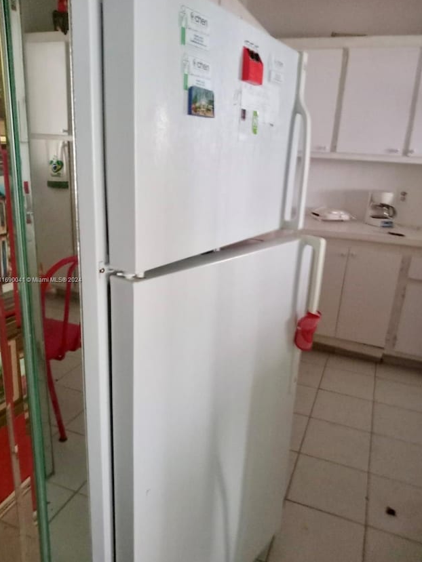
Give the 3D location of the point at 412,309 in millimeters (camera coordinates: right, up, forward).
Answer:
(1343, -190, 2792)

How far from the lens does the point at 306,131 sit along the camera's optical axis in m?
1.12

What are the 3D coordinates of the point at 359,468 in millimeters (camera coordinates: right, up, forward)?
(702, -887, 1979)

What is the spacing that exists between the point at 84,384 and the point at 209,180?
45 centimetres

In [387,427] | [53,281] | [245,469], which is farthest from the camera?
[387,427]

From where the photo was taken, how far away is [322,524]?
1673 mm

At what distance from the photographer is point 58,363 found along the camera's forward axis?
80cm

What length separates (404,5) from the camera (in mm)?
2884

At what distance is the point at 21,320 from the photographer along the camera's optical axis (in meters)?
0.78

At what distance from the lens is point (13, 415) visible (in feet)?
3.43

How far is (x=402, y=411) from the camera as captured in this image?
8.01 ft

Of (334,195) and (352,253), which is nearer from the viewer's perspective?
(352,253)

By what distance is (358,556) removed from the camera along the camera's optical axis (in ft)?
5.07

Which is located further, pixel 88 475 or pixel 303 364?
pixel 303 364

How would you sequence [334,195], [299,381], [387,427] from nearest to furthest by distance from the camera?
[387,427]
[299,381]
[334,195]

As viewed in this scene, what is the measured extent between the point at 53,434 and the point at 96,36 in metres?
0.72

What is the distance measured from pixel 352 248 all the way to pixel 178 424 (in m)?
2.25

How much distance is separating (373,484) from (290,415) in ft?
2.79

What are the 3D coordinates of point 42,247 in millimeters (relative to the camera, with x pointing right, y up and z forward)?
(-299, 60, 744)

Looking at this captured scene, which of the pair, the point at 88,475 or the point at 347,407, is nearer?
the point at 88,475

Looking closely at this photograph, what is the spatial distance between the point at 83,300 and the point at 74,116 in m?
0.29

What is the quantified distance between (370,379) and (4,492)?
7.24 ft

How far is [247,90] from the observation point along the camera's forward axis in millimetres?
878
